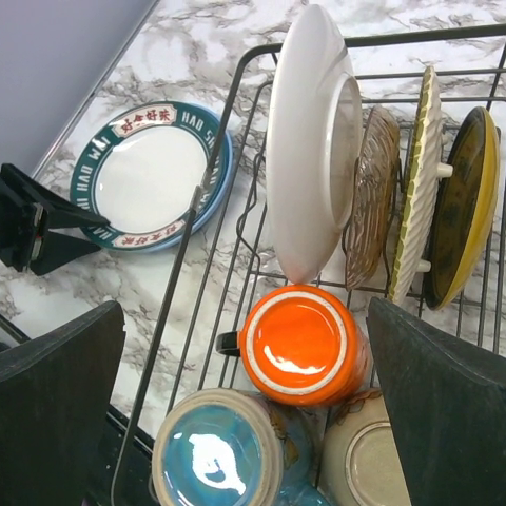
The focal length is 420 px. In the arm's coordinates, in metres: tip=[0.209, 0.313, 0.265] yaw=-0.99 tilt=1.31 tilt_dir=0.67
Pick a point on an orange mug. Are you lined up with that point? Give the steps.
Orange mug: pixel (304, 350)
Spot straight below the gripper: (323, 367)
Offset right in the picture ≈ -0.013 m
Offset up in the picture ≈ 0.012 m
Picture right, in the arm's axes = (cos(yaw), sin(yaw)) = (cos(-0.99), sin(-0.99)) = (0.549, -0.836)
Picture up, in the arm's axes = (-sin(yaw), cos(yaw)) = (0.836, 0.549)
Move = offset right × picture right + offset up × picture up = -0.013 × (0.549, -0.836) + 0.012 × (0.836, 0.549) = (0.003, 0.017) m
Goal = tip + move = (0.209, 0.313) + (0.003, 0.017) = (0.212, 0.330) m
Length of the move = √(0.003² + 0.017²) = 0.017 m
Lined up (within 0.02 m)? 0.017 < 0.02, so yes
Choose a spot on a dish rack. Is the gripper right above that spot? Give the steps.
Dish rack: pixel (491, 299)
Spot straight below the gripper: (323, 367)
Offset right in the picture ≈ 0.127 m
Offset up in the picture ≈ 0.062 m
Picture right, in the arm's axes = (cos(yaw), sin(yaw)) = (cos(-0.99), sin(-0.99)) = (0.549, -0.836)
Picture up, in the arm's axes = (-sin(yaw), cos(yaw)) = (0.836, 0.549)
Move = offset right × picture right + offset up × picture up = 0.127 × (0.549, -0.836) + 0.062 × (0.836, 0.549) = (0.122, -0.072) m
Goal = tip + move = (0.209, 0.313) + (0.122, -0.072) = (0.331, 0.241) m
Length of the move = √(0.122² + (-0.072)²) = 0.142 m
Lined up (within 0.02 m)? 0.142 ≥ 0.02, so no
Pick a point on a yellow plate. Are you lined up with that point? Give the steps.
Yellow plate: pixel (467, 195)
Spot straight below the gripper: (323, 367)
Offset right in the picture ≈ 0.102 m
Offset up in the picture ≈ 0.091 m
Picture right, in the arm's axes = (cos(yaw), sin(yaw)) = (cos(-0.99), sin(-0.99)) = (0.549, -0.836)
Picture up, in the arm's axes = (-sin(yaw), cos(yaw)) = (0.836, 0.549)
Move = offset right × picture right + offset up × picture up = 0.102 × (0.549, -0.836) + 0.091 × (0.836, 0.549) = (0.132, -0.035) m
Goal = tip + move = (0.209, 0.313) + (0.132, -0.035) = (0.341, 0.278) m
Length of the move = √(0.132² + (-0.035)²) = 0.137 m
Lined up (within 0.02 m)? 0.137 ≥ 0.02, so no
